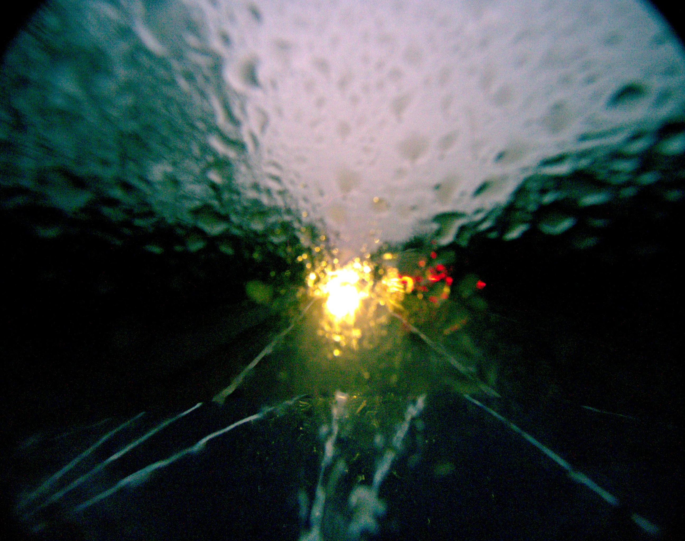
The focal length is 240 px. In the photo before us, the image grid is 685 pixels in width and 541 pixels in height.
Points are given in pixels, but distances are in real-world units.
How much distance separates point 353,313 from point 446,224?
35.5 m

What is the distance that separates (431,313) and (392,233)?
85.6 ft

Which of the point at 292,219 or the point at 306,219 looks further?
the point at 306,219

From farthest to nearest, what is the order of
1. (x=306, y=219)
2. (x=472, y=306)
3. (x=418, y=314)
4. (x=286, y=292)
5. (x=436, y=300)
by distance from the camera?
(x=306, y=219) > (x=286, y=292) > (x=472, y=306) > (x=436, y=300) > (x=418, y=314)

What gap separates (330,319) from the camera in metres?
8.27

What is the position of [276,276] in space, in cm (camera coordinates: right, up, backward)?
(-982, -47, -3519)

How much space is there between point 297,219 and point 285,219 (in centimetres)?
344

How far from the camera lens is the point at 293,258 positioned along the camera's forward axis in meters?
45.2

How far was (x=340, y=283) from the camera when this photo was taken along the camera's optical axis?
2374 cm

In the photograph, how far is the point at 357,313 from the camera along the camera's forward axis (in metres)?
9.34

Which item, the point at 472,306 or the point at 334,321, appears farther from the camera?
the point at 472,306

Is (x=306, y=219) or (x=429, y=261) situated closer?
(x=429, y=261)

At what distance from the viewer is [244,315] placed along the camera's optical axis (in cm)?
1071

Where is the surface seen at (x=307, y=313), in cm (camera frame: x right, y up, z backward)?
(-148, -165, -971)

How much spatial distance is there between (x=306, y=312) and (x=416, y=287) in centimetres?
471

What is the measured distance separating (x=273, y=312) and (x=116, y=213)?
9.72m

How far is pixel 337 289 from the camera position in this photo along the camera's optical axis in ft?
77.3

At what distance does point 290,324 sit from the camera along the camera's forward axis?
793 cm

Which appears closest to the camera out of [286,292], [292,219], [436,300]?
[436,300]

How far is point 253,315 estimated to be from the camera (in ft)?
35.2

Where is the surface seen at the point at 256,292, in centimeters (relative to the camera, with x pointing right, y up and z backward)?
(-888, -200, -2438)

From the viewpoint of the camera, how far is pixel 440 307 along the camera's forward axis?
995cm

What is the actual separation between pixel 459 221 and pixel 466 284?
15085mm
